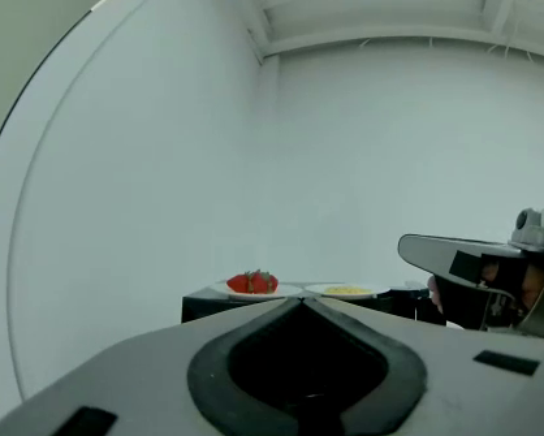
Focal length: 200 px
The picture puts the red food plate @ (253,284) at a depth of 12.5 inches.
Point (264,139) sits 48.0 inches from the camera.
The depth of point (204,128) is 35.0 inches.
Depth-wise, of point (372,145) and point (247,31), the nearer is point (372,145).
